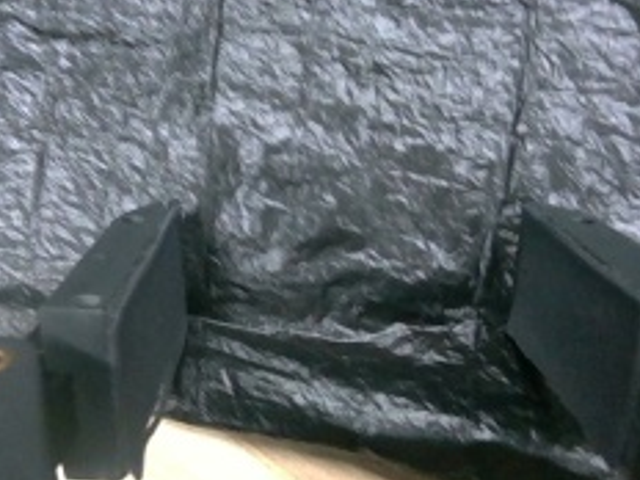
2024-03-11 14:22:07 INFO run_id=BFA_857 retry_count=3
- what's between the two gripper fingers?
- a crinkled black sheet or bag
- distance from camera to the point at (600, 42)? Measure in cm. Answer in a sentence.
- Seen from the camera, the point at (600, 42) lies at a depth of 11.8 cm.
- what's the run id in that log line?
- BFA_857
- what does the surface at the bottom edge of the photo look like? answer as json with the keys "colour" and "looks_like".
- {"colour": "light tan", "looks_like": "wood"}
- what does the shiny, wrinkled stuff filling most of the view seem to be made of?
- thin plastic
